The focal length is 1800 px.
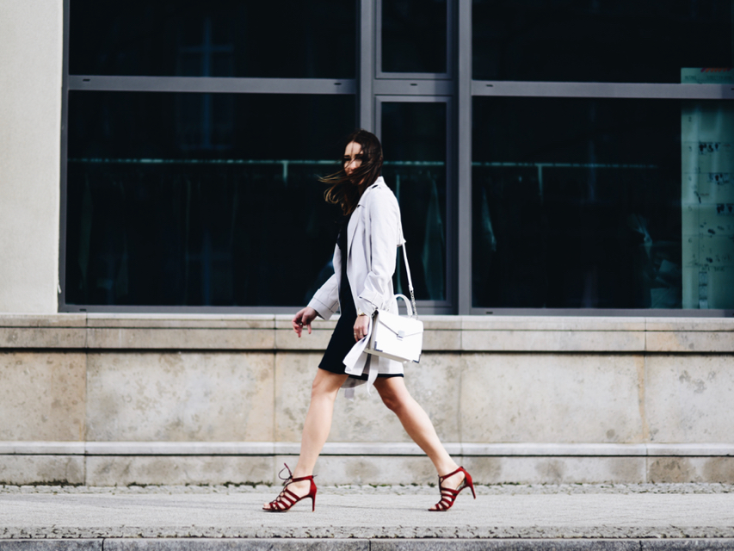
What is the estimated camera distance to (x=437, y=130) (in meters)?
13.5

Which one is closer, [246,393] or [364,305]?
[364,305]

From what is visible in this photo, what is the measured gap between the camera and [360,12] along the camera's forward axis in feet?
43.7

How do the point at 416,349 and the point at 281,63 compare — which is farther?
the point at 281,63

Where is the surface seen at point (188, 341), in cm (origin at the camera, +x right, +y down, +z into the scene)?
(-122, 45, 1235)

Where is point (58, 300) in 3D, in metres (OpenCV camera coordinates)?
(-2.23, 0.18, 12.97)

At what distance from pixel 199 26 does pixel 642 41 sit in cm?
336

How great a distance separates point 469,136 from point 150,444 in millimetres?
3315

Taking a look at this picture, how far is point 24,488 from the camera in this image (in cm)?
1190

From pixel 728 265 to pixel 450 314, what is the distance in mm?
2200

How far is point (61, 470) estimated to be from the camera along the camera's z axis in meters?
12.1

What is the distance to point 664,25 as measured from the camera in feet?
45.1

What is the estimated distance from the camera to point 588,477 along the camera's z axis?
1247 cm

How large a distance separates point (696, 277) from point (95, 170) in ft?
15.2

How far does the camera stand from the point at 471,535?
8608mm

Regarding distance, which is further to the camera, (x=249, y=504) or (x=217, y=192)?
(x=217, y=192)

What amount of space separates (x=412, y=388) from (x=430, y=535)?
3.96 m

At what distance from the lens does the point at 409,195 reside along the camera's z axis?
13530mm

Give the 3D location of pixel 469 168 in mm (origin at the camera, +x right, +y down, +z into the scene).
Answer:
(761, -796, 13370)

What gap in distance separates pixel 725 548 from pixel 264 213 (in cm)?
582

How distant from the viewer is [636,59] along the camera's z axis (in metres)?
13.7
